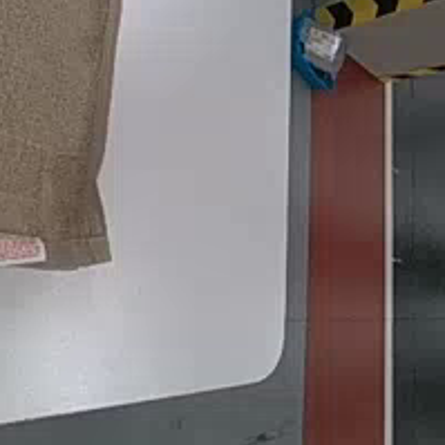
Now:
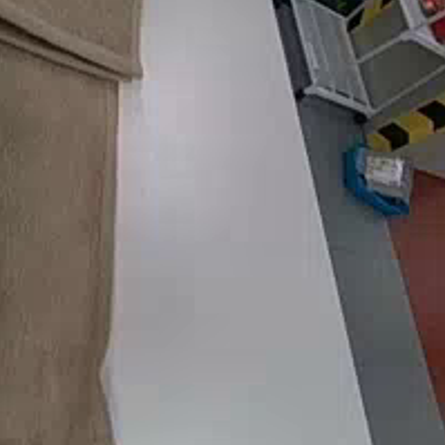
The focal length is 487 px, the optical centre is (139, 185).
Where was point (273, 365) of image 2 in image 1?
[233, 25]
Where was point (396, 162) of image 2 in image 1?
[335, 38]
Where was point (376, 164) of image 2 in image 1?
[317, 36]
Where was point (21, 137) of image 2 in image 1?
out of view
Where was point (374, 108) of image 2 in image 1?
out of view
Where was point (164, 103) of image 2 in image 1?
out of view
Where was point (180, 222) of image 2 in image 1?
out of view
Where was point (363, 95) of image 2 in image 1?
out of view
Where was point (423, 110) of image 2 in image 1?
out of view
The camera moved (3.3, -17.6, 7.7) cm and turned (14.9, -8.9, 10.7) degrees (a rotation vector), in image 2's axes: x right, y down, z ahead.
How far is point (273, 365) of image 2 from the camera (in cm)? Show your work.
Same point in image 1: (233, 25)
Lens distortion: small
With the camera's turn undone = (233, 25) rotated by (-14.9, 8.9, -10.7) degrees = (287, 132)
Disparity in y = 132 − 365 = -233 px
Pixels from centre = 132 − 185 = -53 px
Depth = (focal length × move down − pixels from centre × move ahead) / disparity = (487 × (-17.6) − (-53) × 7.7) / (-233) = (-8571.2 − (-408.1)) / (-233) = -8163.1 / (-233) = 35.0 cm
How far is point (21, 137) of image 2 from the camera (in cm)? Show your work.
Same point in image 1: out of view, so can't triangulate
Estimated depth ≈ 29.8 cm
